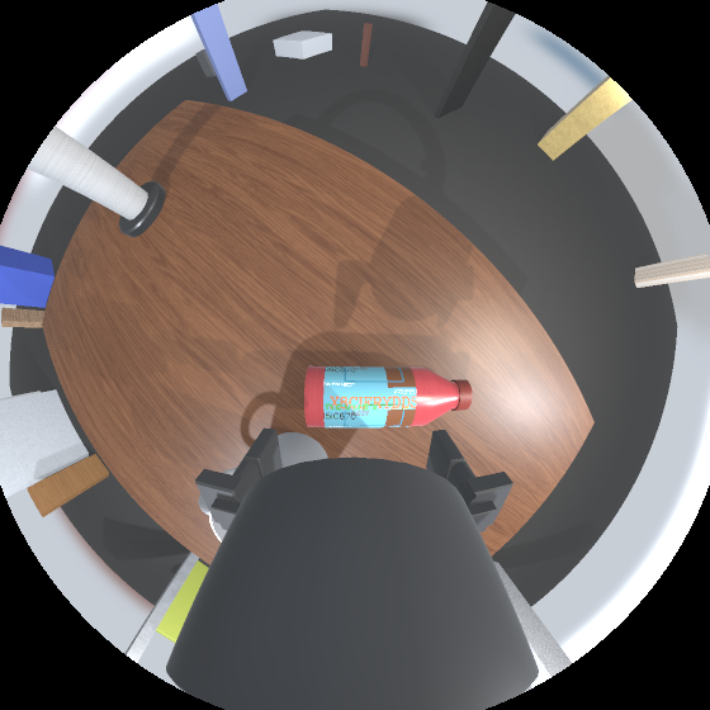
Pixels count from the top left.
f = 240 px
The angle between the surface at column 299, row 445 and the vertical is 4°.
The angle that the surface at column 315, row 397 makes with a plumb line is 79°.
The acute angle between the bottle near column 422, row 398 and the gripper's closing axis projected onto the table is 1°.
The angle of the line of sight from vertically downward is 4°.
